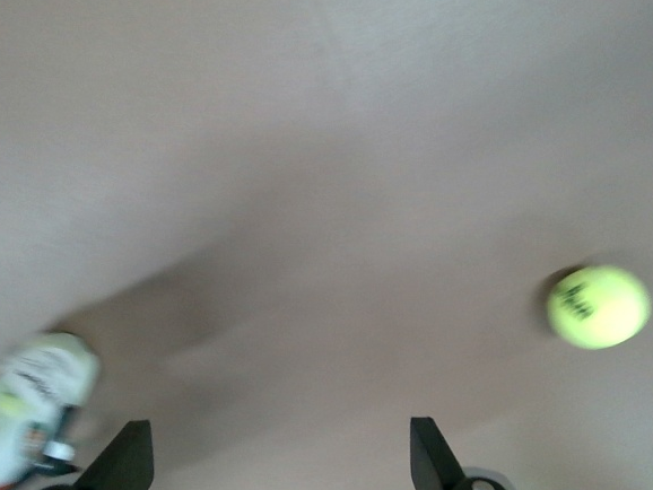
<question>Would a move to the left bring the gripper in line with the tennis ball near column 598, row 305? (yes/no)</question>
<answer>No</answer>
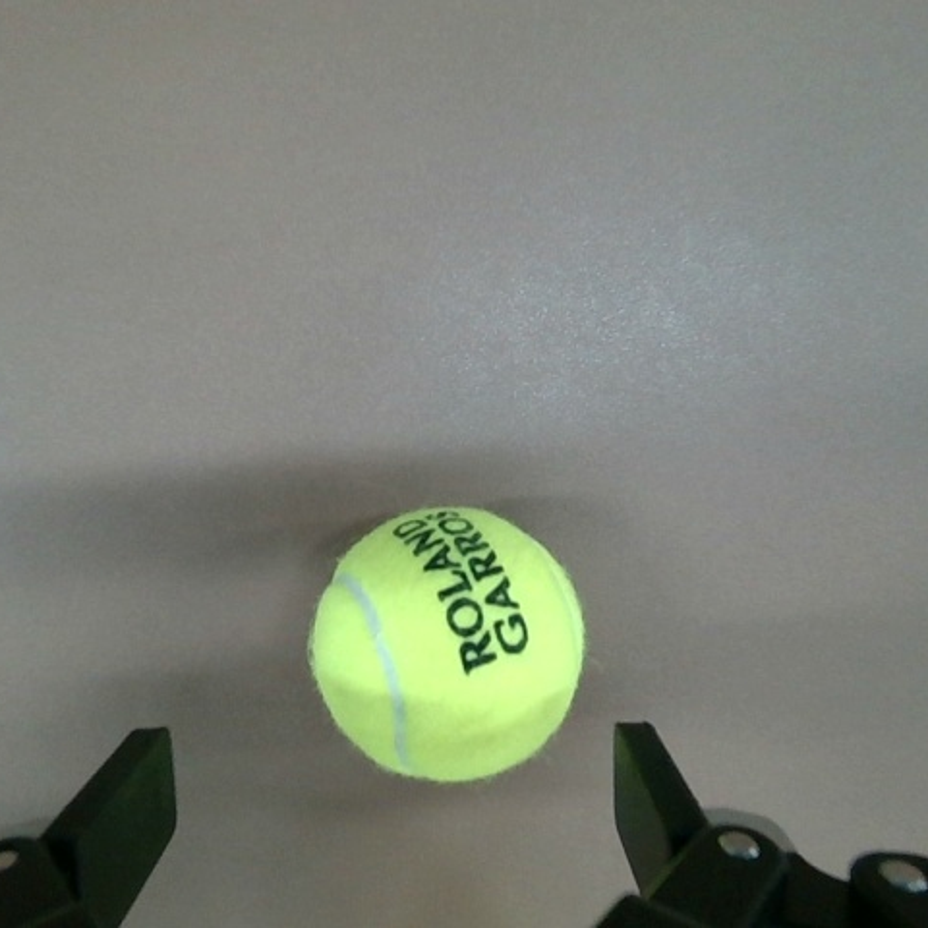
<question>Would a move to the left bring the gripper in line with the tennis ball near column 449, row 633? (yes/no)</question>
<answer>No</answer>
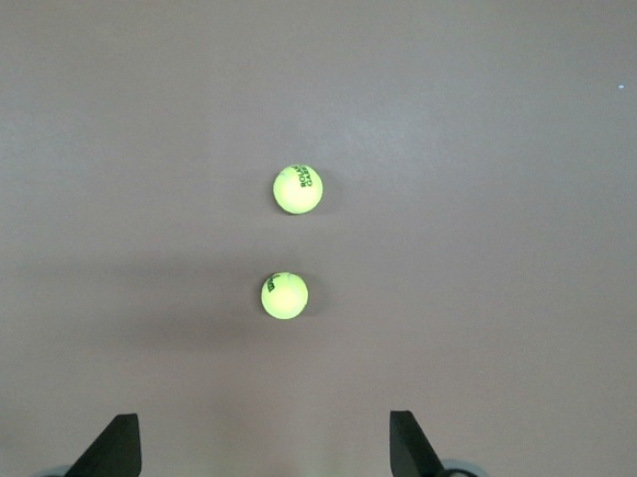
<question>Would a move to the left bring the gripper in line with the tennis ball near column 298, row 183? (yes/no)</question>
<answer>No</answer>
